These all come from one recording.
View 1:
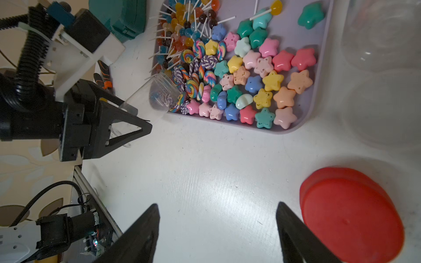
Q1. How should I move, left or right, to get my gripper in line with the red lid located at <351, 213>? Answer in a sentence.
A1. From the hand's current position, the red lid located at <351, 213> is to the right.

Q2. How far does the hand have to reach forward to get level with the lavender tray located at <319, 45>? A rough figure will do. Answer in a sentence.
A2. Along the tool axis, the lavender tray located at <319, 45> sits beyond the tool tip by 12 centimetres.

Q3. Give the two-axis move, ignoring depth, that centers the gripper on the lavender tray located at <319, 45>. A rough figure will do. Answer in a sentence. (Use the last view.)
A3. In the plane normal to the approach direction, the tool must move to align with the lavender tray located at <319, 45> by 11 centimetres to the right and 9 centimetres up.

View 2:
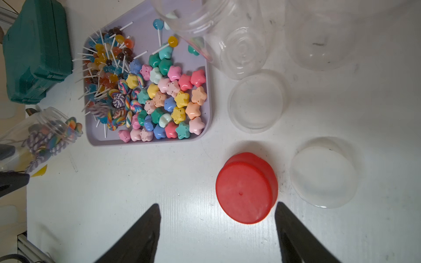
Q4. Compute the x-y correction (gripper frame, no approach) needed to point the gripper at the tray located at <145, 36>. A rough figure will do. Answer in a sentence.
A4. For a straight-on approach to the tray located at <145, 36>, shift the end effector 12 centimetres to the left and 11 centimetres up.

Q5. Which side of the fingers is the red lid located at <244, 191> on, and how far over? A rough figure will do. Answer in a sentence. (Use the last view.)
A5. The lateral offset of the red lid located at <244, 191> from the gripper fingertips is 3 centimetres to the right.

